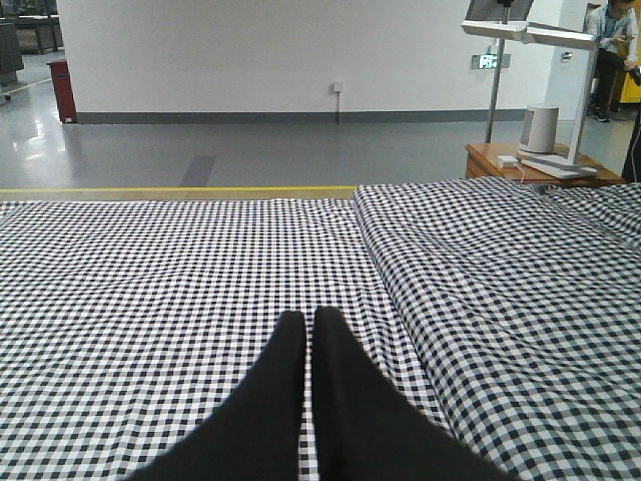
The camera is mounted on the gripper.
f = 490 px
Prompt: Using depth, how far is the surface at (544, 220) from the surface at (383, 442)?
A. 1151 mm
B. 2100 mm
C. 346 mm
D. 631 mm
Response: A

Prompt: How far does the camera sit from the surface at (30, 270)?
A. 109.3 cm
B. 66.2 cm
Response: A

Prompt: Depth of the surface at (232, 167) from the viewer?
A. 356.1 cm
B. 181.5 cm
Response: A

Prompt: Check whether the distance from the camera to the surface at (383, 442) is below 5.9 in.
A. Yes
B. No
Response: A

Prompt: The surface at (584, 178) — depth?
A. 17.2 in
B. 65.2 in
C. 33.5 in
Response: B

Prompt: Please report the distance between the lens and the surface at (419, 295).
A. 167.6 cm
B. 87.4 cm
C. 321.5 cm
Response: B

